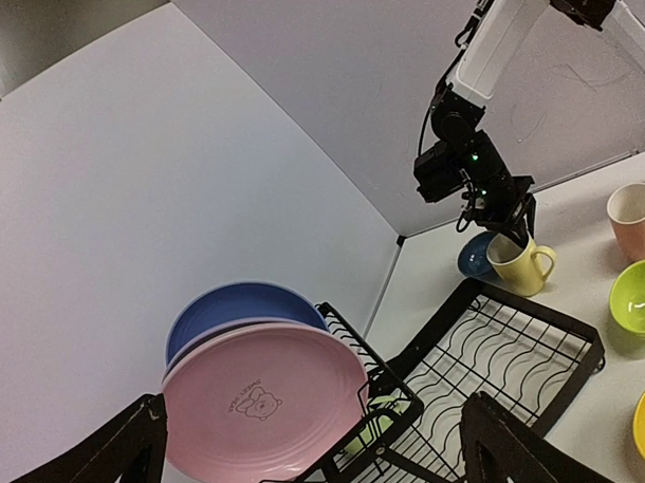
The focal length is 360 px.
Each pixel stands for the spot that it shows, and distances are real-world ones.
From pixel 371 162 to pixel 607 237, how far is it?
0.583 m

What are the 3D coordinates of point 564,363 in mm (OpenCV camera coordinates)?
(327, 165, 393)

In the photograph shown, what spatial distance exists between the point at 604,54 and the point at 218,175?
811mm

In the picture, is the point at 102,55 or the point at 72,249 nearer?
the point at 72,249

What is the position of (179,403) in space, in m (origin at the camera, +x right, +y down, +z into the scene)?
(-0.119, 0.136, 0.264)

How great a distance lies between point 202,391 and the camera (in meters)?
0.275

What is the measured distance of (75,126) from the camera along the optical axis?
54.1 cm

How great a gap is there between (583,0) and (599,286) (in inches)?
15.71

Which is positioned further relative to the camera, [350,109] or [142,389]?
[350,109]

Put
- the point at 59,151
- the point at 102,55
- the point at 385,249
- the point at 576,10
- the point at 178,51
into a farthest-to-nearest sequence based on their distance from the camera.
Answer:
the point at 385,249
the point at 178,51
the point at 102,55
the point at 59,151
the point at 576,10

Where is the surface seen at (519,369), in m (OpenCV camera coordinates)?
(0.284, 0.185, 0.443)

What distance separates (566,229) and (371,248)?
0.503 m

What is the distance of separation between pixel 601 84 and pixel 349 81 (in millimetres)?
544

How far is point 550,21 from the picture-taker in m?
0.477

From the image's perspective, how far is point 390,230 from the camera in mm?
1019

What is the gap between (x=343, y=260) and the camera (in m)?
0.869

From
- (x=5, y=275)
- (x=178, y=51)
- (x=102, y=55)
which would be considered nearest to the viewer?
(x=5, y=275)

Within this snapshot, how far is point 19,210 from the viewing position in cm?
44.9

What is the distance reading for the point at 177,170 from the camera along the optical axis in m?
0.660

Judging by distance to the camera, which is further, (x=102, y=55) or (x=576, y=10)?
(x=102, y=55)

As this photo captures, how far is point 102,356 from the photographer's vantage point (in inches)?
19.09

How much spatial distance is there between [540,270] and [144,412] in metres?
0.582

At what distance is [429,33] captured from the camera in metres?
0.604
